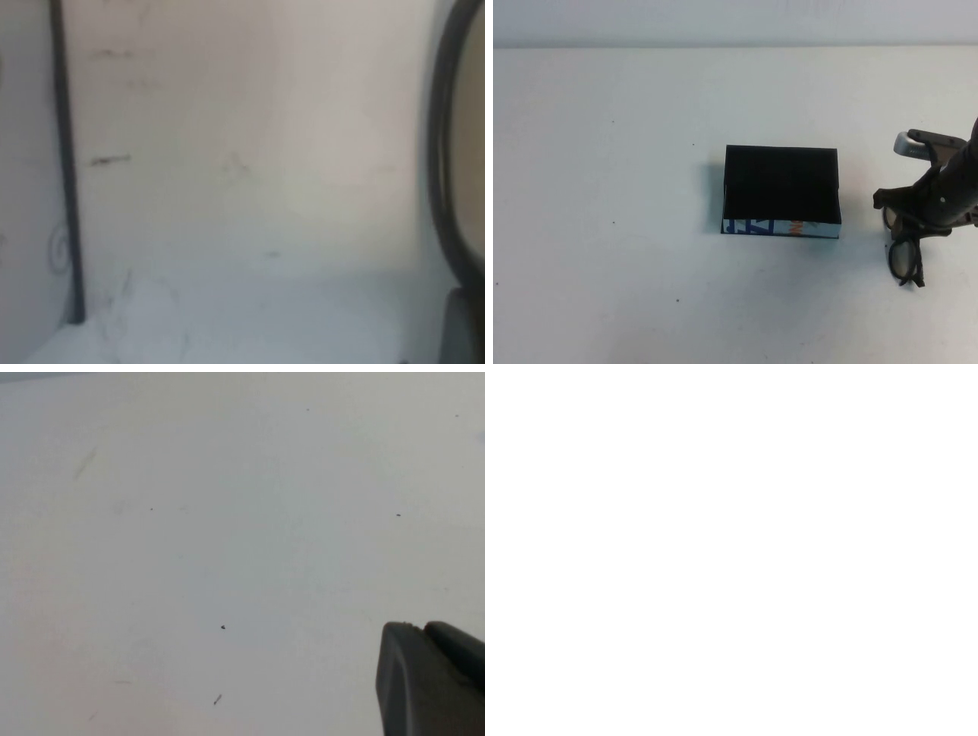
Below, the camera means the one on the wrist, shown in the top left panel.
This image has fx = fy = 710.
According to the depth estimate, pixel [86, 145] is 15 cm from the camera.
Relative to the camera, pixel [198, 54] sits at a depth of 14 cm.
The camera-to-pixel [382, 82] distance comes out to 13 cm.
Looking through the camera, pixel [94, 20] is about 14 cm away.
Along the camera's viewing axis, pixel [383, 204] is 13 cm out.
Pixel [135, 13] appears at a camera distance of 14 cm.
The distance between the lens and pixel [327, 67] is 13 cm.
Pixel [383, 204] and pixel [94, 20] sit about 7 cm from each other.
